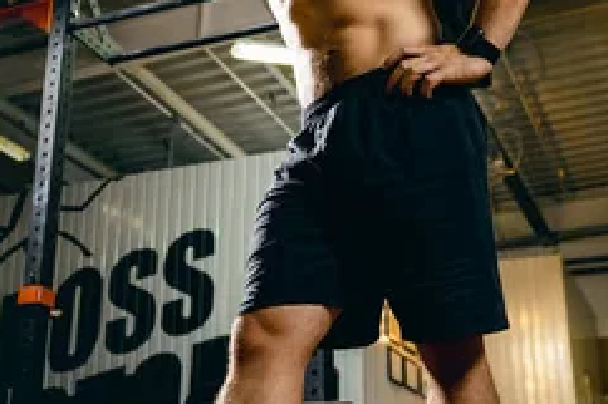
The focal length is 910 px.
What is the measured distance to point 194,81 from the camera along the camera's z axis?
28.3 feet

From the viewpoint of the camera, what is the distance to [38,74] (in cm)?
796

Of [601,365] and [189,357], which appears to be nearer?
[189,357]

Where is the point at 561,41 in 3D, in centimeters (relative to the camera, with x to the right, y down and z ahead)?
(222, -140, 796)

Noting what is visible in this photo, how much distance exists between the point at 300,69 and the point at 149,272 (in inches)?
241

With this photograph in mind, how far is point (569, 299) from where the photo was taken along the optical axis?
10.3m

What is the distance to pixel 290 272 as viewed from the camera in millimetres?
1538

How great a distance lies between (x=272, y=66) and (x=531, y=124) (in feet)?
9.41

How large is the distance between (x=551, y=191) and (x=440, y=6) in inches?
199

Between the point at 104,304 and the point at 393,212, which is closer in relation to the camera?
the point at 393,212

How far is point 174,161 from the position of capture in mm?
10431

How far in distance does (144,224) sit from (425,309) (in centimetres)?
653

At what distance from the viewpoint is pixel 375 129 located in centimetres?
156

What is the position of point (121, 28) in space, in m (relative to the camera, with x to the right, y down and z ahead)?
(-1.51, -1.44, 7.49)

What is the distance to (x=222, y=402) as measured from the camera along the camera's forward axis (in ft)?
4.92

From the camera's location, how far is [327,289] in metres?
1.55

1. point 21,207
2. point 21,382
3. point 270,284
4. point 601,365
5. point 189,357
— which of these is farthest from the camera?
point 601,365

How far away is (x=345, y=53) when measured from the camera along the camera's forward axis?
166cm

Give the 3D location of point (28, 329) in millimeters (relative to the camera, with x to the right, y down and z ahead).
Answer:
(-1099, 510, 3622)

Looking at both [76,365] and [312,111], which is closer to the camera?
[312,111]

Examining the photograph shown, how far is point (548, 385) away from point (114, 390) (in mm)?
4721

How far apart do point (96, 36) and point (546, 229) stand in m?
7.67

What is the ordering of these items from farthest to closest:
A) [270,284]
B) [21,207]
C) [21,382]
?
[21,207]
[21,382]
[270,284]
